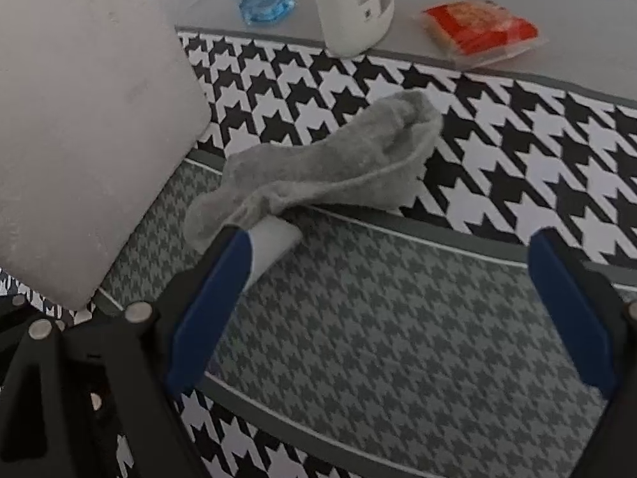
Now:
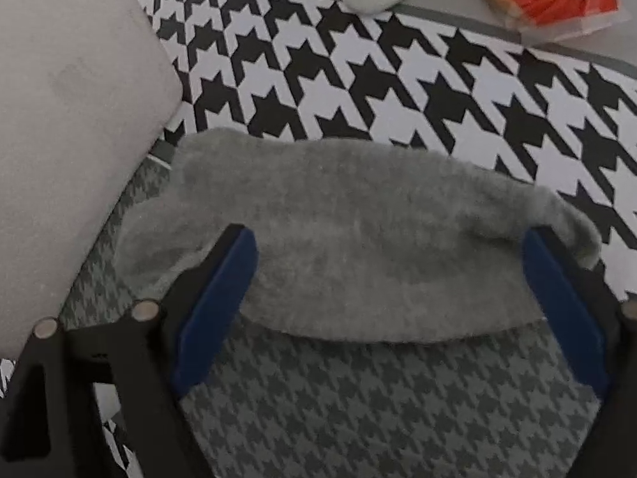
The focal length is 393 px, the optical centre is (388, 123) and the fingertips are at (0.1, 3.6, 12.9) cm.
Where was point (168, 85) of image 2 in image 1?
[201, 111]
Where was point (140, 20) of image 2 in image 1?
[184, 62]
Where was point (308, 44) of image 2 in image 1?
[303, 80]
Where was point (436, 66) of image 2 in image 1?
[394, 90]
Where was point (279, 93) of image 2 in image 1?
[282, 114]
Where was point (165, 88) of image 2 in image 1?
[199, 112]
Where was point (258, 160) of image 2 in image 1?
[289, 157]
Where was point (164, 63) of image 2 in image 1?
[200, 93]
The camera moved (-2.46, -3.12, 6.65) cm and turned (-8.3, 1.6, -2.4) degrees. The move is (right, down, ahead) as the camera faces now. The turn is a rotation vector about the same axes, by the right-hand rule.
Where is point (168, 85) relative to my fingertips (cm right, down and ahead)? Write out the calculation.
In image 1: (201, 111)
Lens distortion: significant, but it mostly cancels in the depth
With the camera's turn undone = (201, 111) rotated by (8.3, -1.6, 2.4) degrees = (186, 44)
Disparity in y = 44 - 85 = -41 px
Pixels from centre = 44 - 123 = -79 px
Depth = (focal length * move down - pixels from centre * move ahead) / disparity = (393 * (-3.12) - (-79) * 6.65) / (-41) = (-1226.16 - (-525.35)) / (-41) = -700.81 / (-41) = 17.1 cm
Right of the camera ≈ -10.8 cm
Down from the camera ≈ -1.9 cm
Offset = (right, down, depth) - fingertips = (-10.8, -1.9, 17.1) - (0.1, 3.6, 12.9) = (-10.9, -5.5, 4.2) cm
Would the fingertips close on that exact spot? no
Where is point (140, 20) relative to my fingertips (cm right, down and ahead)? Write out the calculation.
In image 1: (184, 62)
Lens distortion: too large to triangulate
Depth ≈ 13.5 cm
Right of the camera ≈ -10.3 cm
Down from the camera ≈ -4.3 cm
Offset = (right, down, depth) - fingertips = (-10.3, -4.3, 13.5) - (0.1, 3.6, 12.9) = (-10.4, -7.9, 0.6) cm
Would the fingertips close on that exact spot? no
